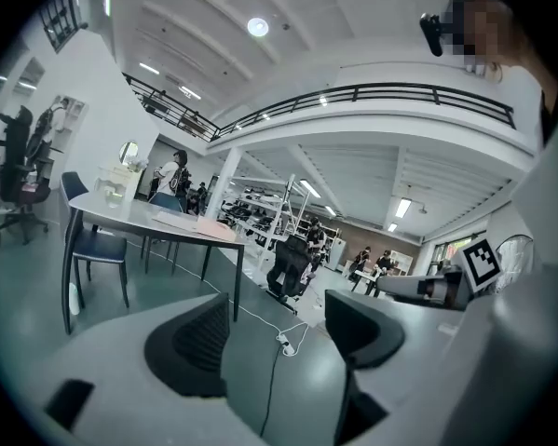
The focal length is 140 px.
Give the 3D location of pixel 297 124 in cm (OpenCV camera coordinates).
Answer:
(32.0, -167.3, 210.1)

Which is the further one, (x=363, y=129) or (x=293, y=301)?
(x=293, y=301)

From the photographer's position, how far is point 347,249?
5.720 meters

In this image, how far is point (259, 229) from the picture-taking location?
2229 mm

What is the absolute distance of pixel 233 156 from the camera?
3246 mm

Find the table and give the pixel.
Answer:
(114, 212)

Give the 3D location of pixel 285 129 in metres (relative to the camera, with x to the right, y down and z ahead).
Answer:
(0.121, -1.656, 2.244)

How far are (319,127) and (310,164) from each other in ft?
4.534

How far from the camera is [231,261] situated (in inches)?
97.89

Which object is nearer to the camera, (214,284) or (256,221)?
(214,284)

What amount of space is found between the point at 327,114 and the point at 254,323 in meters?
2.749

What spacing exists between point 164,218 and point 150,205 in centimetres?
38.7

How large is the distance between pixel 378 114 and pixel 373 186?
81.71 inches

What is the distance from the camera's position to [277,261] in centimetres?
189.2

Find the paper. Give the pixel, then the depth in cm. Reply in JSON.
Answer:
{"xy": [207, 229], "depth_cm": 80.6}

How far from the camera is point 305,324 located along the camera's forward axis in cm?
134.7

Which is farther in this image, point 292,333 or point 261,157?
point 261,157

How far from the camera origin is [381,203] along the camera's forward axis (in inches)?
144.30

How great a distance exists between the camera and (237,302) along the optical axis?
105.9 centimetres
